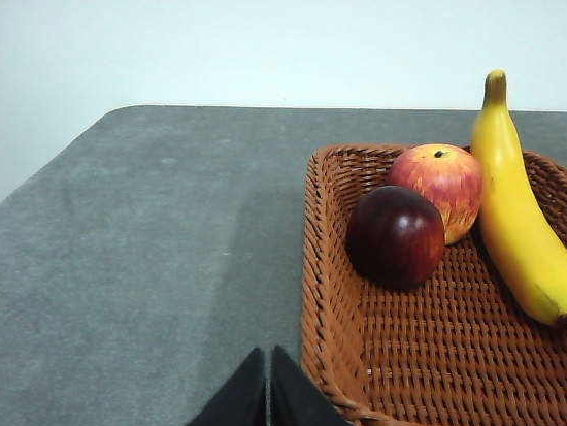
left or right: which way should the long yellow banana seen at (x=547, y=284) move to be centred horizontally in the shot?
left
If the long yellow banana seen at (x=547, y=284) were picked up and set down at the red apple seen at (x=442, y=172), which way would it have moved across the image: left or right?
left
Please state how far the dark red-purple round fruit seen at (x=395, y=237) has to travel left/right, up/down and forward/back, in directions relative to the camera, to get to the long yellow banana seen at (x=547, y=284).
right 3.2 in / down 1.1 in / back 0.8 in
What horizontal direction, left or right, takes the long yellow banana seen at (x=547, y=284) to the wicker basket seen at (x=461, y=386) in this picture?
left
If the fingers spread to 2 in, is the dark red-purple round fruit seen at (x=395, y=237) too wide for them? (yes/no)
yes
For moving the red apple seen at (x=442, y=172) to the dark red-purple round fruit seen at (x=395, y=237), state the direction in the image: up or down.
down
